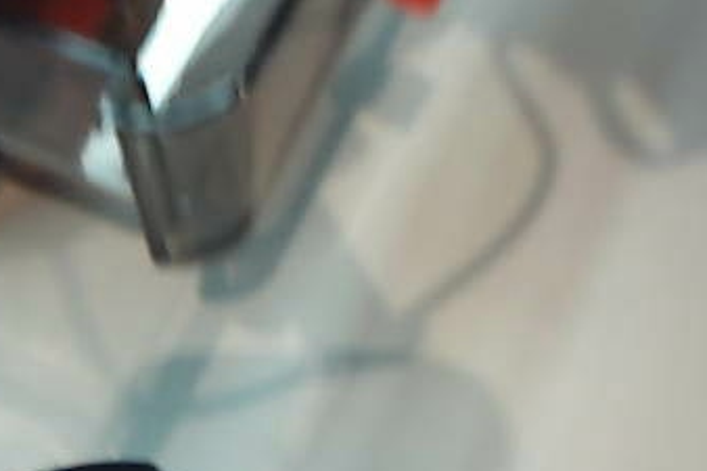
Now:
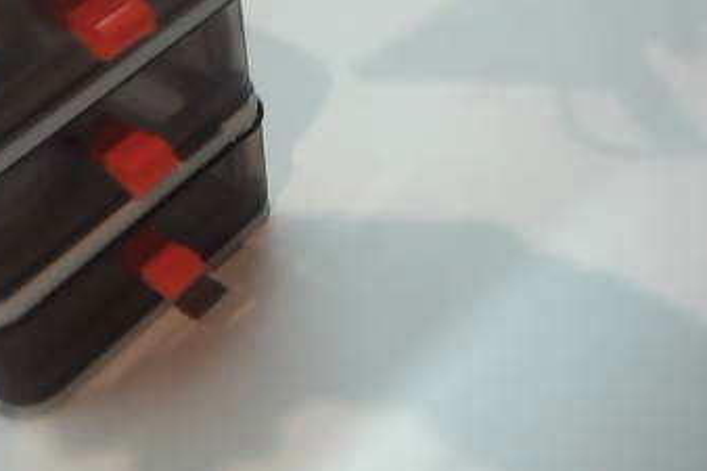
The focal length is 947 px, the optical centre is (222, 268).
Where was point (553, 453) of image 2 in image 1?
[572, 164]
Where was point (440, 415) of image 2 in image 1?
[433, 149]
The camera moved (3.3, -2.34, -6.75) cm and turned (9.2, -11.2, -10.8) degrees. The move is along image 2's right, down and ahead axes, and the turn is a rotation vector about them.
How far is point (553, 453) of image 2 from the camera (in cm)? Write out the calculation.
In image 1: (572, 164)
Lens distortion: small
Corrected for the turn = (572, 164) rotated by (-9.2, 11.2, 10.8) degrees = (802, 406)
Shift in x = 802 - 553 = 249 px
Pixels from centre = 802 - 222 = 580 px
Depth = (focal length * move right - pixels from centre * move ahead) / shift = (947 * 3.3 - 580 * (-6.75)) / 249 = (3125.1 - (-3915)) / 249 = 7040.1 / 249 = 28.3 cm
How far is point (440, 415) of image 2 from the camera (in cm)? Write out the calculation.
In image 1: (433, 149)
Lens distortion: small
Corrected for the turn = (433, 149) rotated by (-9.2, 11.2, 10.8) degrees = (642, 361)
Shift in x = 642 - 440 = 202 px
Pixels from centre = 642 - 222 = 420 px
Depth = (focal length * move right - pixels from centre * move ahead) / shift = (947 * 3.3 - 420 * (-6.75)) / 202 = (3125.1 - (-2835)) / 202 = 5960.1 / 202 = 29.5 cm
